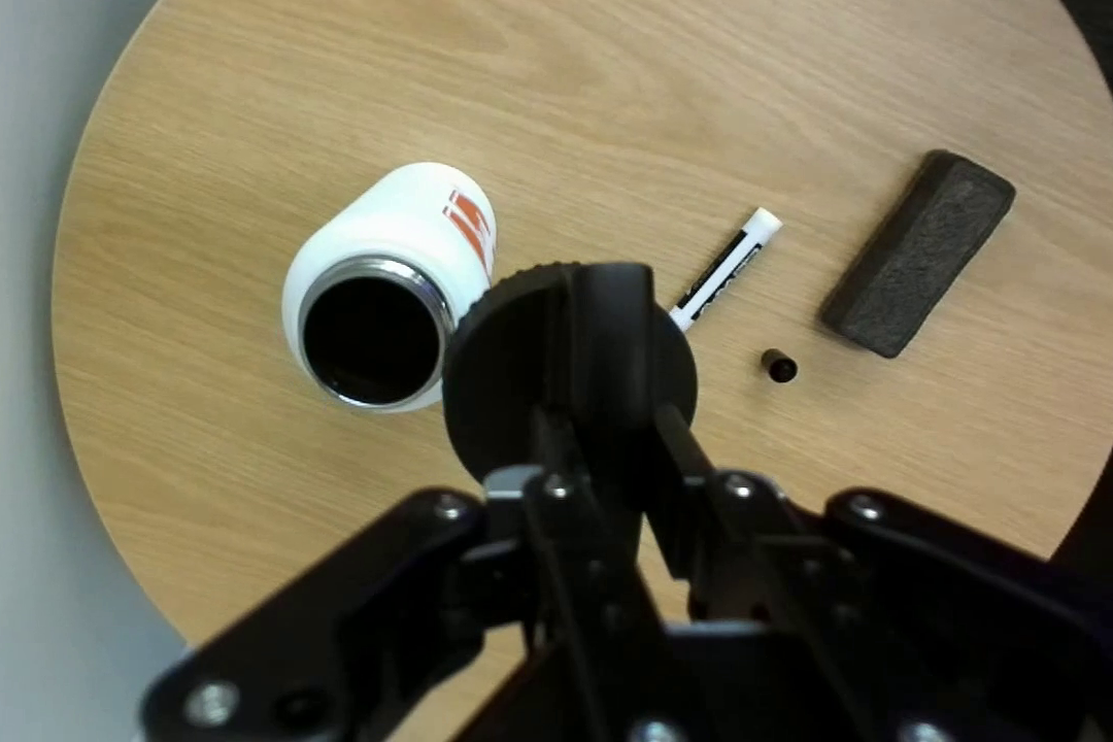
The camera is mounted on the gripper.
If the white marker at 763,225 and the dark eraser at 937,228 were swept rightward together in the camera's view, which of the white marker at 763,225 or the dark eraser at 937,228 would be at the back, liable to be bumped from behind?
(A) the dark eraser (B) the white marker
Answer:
(B)
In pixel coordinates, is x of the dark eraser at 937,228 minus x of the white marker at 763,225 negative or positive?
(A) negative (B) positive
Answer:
(B)
